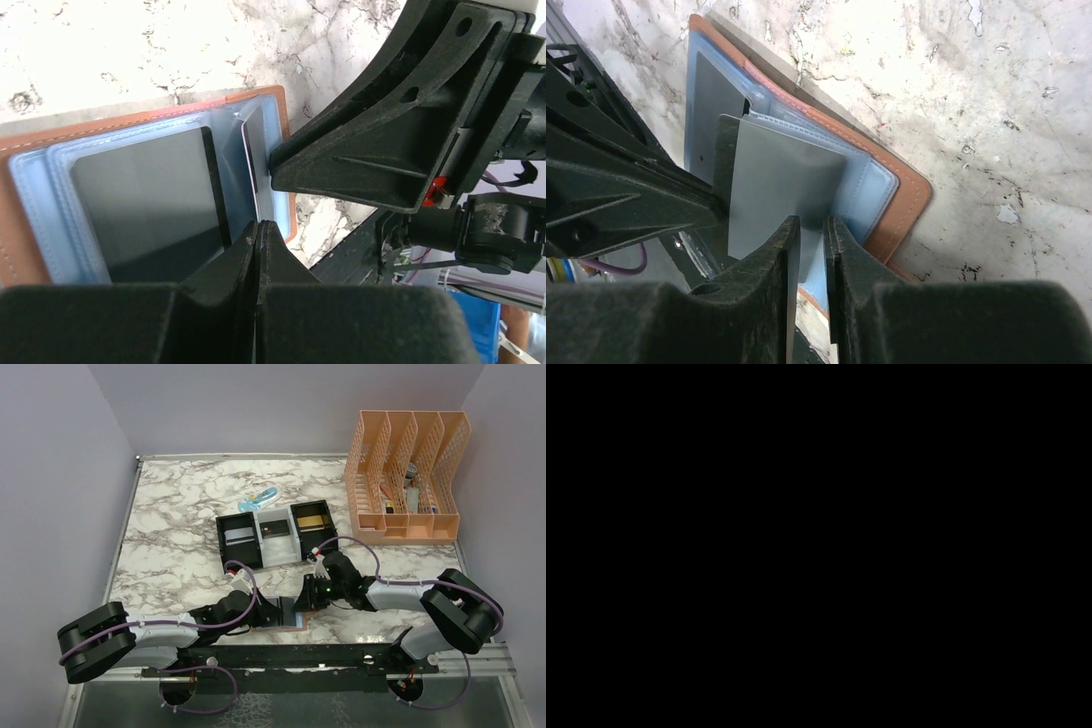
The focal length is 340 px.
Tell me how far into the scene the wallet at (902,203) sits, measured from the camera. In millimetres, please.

125

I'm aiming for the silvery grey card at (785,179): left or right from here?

left

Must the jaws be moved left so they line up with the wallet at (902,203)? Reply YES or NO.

NO.

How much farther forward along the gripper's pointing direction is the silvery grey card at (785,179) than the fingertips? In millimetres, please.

13

